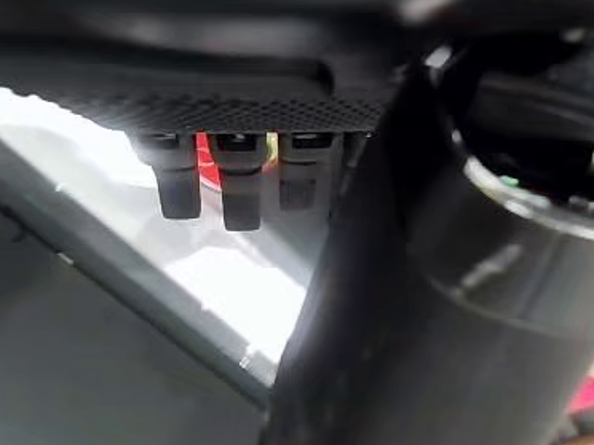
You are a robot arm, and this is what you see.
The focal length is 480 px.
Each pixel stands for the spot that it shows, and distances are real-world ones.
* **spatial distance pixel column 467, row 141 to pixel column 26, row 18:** 5.2cm.
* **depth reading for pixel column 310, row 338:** 6.9cm.
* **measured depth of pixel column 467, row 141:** 6.1cm.
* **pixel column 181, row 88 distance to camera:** 6.2cm.
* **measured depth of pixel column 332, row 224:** 6.9cm.
